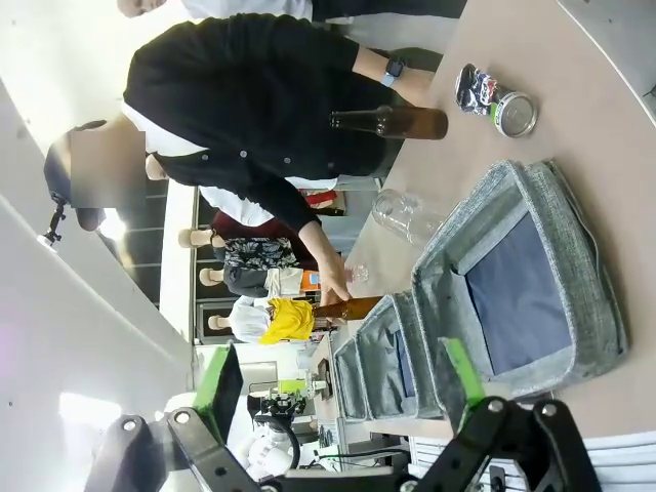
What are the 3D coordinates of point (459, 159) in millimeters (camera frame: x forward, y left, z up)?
(547, -205, 148)

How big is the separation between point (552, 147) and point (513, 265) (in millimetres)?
156

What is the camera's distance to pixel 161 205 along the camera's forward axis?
4.60 metres

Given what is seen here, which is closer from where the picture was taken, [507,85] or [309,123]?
[507,85]

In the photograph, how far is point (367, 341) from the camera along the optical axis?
33.94 inches

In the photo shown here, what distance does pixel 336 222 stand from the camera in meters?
2.34

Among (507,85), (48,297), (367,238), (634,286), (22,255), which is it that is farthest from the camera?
(48,297)

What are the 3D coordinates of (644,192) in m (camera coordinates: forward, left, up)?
(0.234, -0.273, 0.053)

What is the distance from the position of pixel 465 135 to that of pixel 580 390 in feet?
1.28

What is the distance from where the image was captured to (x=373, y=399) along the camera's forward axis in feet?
2.64

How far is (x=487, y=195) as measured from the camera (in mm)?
375

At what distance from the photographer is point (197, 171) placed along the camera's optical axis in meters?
0.88

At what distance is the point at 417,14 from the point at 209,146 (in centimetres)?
112.0

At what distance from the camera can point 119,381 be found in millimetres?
2839

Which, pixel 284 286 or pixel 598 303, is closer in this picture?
pixel 598 303

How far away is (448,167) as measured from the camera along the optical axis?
0.59m

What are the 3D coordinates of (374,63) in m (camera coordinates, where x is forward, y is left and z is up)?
(0.697, -0.095, 0.395)

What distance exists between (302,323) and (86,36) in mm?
3341

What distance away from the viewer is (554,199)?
29.8cm

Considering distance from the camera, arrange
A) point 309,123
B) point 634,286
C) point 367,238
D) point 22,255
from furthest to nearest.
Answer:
1. point 22,255
2. point 367,238
3. point 309,123
4. point 634,286

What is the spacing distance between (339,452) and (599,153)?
251.6 cm

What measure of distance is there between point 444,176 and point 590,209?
0.32 m

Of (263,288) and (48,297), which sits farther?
(263,288)
